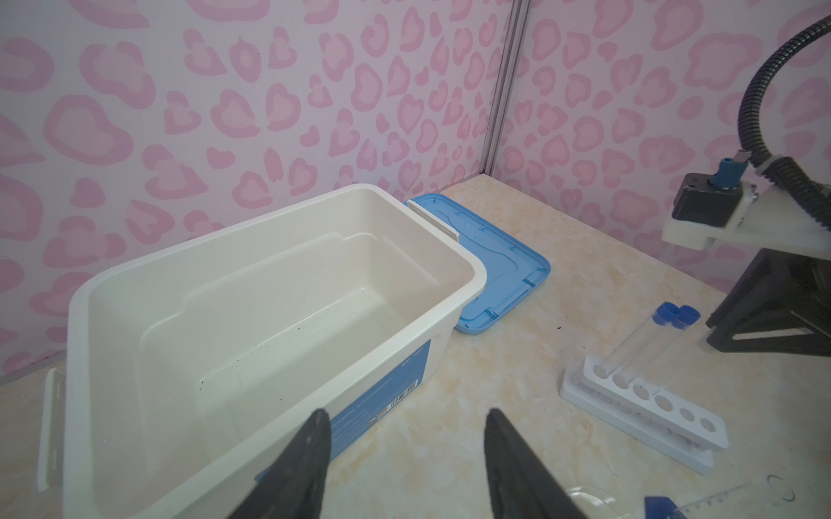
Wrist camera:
If the gripper had to move its fingertip point to the test tube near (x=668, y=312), what x, y, z displacement in centimeters along the camera axes (x right, y up, z backward) would that be?
Answer: (24.9, 0.4, -17.9)
